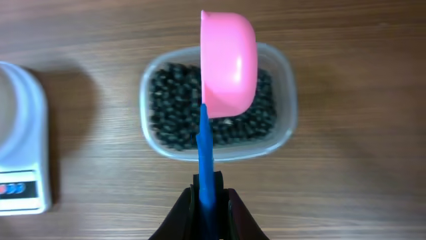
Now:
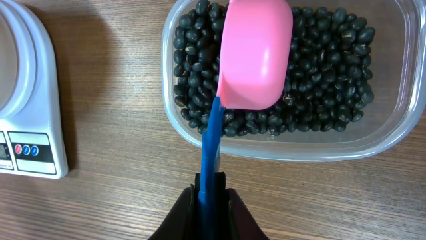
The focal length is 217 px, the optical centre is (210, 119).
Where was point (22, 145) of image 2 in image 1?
[7, 184]
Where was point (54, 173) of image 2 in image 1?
[38, 207]
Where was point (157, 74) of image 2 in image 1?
[134, 114]
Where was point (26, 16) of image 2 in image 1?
[26, 76]
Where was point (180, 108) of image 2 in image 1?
[154, 132]
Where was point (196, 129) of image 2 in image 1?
[167, 145]
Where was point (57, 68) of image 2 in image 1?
[47, 115]
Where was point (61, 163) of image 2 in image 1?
[45, 197]
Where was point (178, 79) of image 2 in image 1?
[152, 111]
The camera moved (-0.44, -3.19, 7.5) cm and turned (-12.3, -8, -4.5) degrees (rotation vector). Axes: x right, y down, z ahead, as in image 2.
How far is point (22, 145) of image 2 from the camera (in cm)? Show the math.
Same point in image 1: (7, 184)
Lens distortion: small
Without the rotation = (7, 184) rotated by (12.3, 8, 4.5) degrees = (60, 119)
Disparity in x = 60 - 22 = 38 px
Pixels from centre = 60 - 210 = -150 px
Depth = (focal length * move right - pixels from centre * move ahead) / disparity = (217 * (-0.44) - (-150) * 7.5) / 38 = (-95.48 - (-1125)) / 38 = 1029.52 / 38 = 27.1 cm
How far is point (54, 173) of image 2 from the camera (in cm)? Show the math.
Same point in image 1: (38, 207)
Lens distortion: small
Without the rotation = (38, 207) rotated by (12.3, 8, 4.5) degrees = (86, 141)
Disparity in x = 86 - 54 = 32 px
Pixels from centre = 86 - 210 = -124 px
Depth = (focal length * move right - pixels from centre * move ahead) / disparity = (217 * (-0.44) - (-124) * 7.5) / 32 = (-95.48 - (-930)) / 32 = 834.52 / 32 = 26.1 cm
